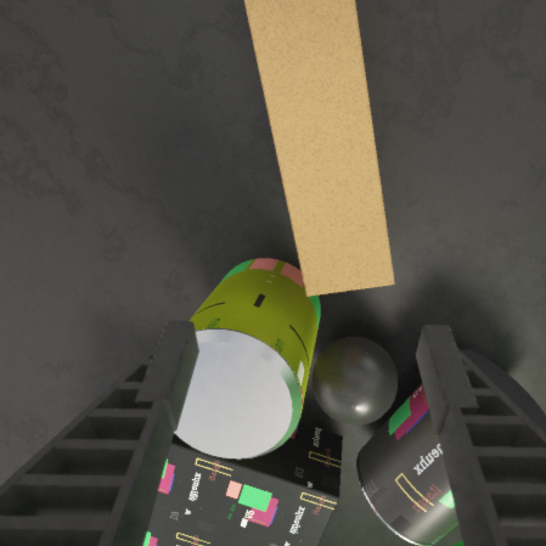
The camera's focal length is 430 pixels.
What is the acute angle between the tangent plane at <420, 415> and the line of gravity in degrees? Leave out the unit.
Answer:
18
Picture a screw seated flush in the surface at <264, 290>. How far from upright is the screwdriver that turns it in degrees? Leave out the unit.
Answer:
90
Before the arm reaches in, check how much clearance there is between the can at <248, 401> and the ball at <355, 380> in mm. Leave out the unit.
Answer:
7
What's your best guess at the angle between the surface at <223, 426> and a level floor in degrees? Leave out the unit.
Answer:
0
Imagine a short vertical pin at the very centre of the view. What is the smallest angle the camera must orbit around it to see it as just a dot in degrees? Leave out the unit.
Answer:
23
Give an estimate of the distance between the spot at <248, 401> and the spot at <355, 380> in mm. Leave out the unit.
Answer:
80
